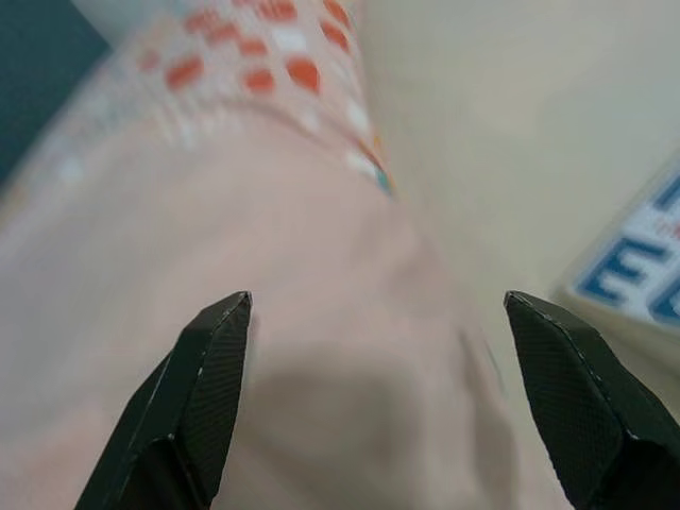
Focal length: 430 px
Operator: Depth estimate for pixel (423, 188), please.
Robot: ~257 mm
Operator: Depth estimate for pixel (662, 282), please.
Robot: ~175 mm
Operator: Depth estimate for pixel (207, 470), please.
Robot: ~77 mm
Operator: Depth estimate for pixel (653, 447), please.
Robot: ~64 mm
